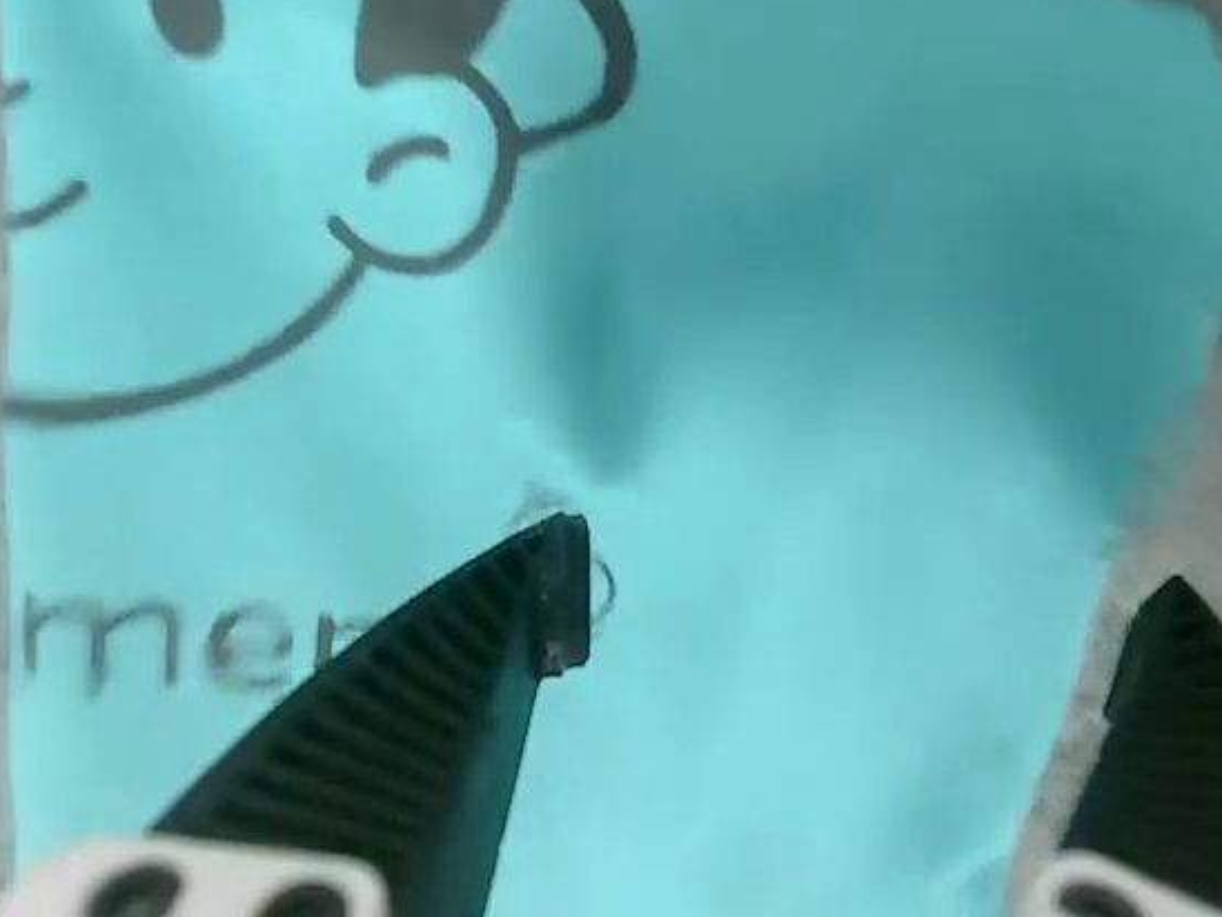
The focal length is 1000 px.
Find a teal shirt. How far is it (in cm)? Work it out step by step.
Location: (818, 297)
Endpoints: (7, 382), (1200, 382)
Size in the image = 1200 − 7 = 1193 px
Physical size ≈ 18.0 cm
Depth = focal length × physical size ÷ size in the image = 1000 × 18.0 ÷ 1193 = 15.1 cm
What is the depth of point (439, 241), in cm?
14.4
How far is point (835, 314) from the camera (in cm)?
14.2
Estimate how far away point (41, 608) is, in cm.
17.0
